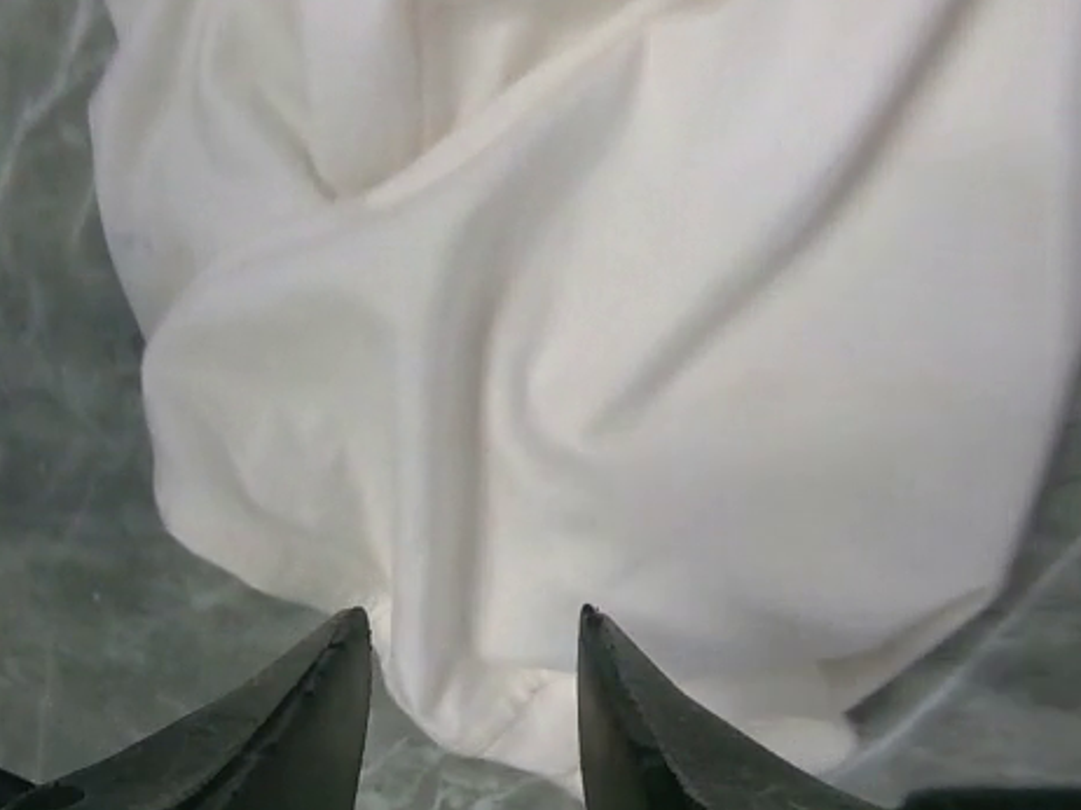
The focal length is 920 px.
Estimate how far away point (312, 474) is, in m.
0.223
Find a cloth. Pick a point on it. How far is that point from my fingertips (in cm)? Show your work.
Where the fingertips would meet: at (470, 636), depth ≈ 14.9 cm
Cloth: at (663, 293), depth ≈ 20.0 cm
Ahead = object depth − fingertip depth = 20.0 − 14.9 = 5.1 cm
Right of the fingertips ≈ 4.0 cm
Down from the fingertips ≈ -6.8 cm
Total distance = √(ahead² + right² + down²) = √(5.1² + 4.0² + (-6.8)²) = 9.4 cm
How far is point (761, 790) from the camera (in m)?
0.079
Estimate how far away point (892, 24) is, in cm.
17.4
